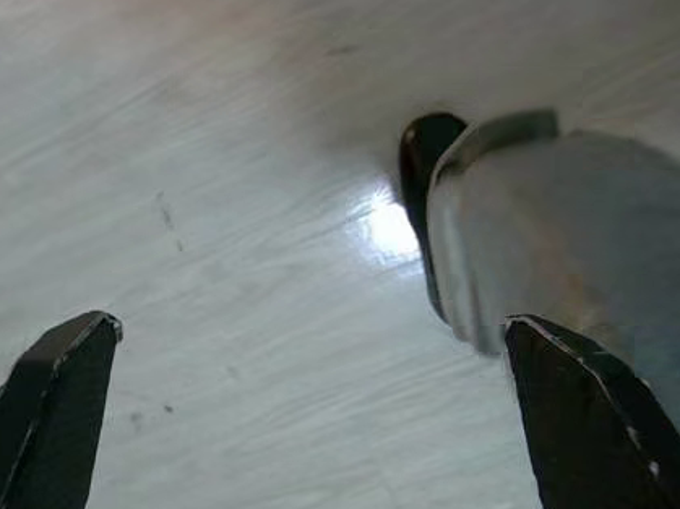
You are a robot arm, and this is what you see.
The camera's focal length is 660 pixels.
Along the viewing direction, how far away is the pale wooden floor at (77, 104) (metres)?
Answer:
0.584
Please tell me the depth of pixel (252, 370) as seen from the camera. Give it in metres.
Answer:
0.655
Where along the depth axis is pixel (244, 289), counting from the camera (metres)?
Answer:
0.631
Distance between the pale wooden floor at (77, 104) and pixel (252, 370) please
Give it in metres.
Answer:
0.305
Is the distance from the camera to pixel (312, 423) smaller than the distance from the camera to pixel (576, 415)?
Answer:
no
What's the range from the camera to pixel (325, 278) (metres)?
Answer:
0.625
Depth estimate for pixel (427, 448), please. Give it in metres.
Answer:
0.673
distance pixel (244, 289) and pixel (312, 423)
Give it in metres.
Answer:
0.156
